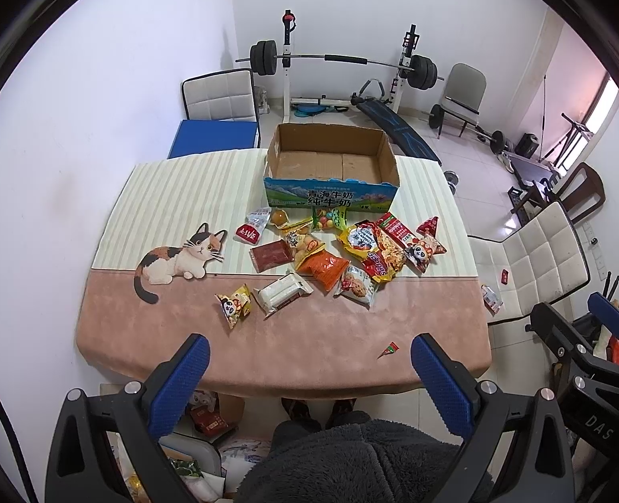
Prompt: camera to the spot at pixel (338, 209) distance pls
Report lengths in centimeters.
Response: It's roughly 55.3 centimeters from the lens.

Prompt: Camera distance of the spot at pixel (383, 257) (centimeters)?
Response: Depth: 49.9 centimeters.

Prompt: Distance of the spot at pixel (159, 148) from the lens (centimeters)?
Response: Somewhere near 88.6 centimeters.

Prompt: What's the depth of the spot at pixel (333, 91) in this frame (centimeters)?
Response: Approximately 189.6 centimeters.

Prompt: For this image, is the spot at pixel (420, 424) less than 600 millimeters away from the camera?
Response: No

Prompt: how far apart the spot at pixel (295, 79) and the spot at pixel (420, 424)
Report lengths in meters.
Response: 2.608 meters or so.

